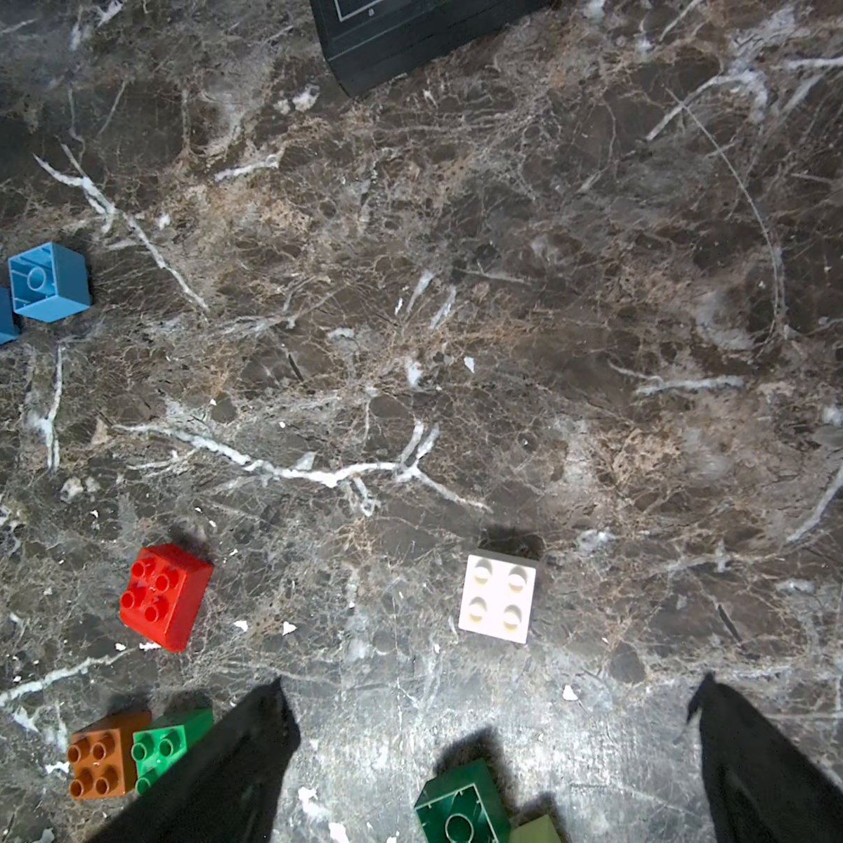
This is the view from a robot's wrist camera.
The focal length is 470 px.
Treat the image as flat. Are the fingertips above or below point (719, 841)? above
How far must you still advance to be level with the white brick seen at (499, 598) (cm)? ~9.9 cm
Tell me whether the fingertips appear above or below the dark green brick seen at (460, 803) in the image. above
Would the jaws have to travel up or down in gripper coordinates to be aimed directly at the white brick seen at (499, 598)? down
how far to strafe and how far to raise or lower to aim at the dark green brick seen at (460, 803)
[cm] left: 1.3 cm, down: 14.9 cm
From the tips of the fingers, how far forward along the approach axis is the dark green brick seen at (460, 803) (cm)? ~6.0 cm
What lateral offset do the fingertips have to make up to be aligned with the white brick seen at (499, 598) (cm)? right: 0.4 cm
